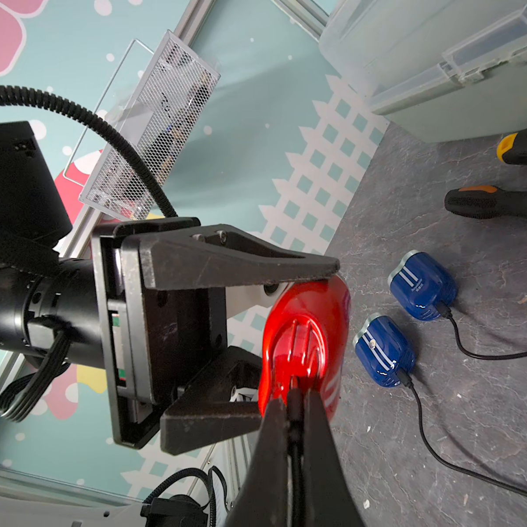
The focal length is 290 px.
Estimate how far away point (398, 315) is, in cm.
35.0
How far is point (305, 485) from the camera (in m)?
0.066
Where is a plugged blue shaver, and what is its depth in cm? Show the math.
Location: (422, 284)
Edges: (399, 263), (439, 303)
Size in pixels = sqrt((439 - 399)**2 + (303 - 263)**2) = 57 px
Real size ~ 6.0 cm
Depth = focal length * real size / size in pixels = 290 * 6.0 / 57 = 30.5 cm
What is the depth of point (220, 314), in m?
0.177
